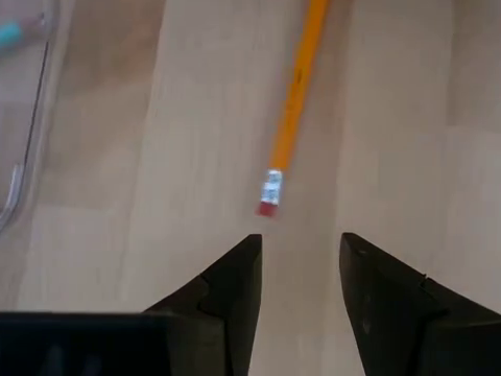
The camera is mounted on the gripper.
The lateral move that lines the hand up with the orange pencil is 0.004 m left.
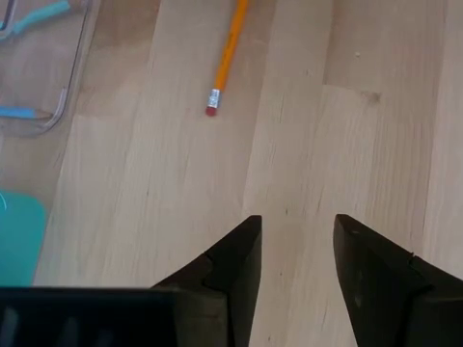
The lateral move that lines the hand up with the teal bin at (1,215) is 0.172 m left.
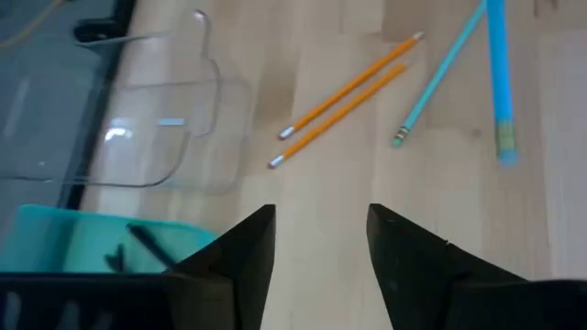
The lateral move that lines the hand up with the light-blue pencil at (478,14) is 0.173 m right.
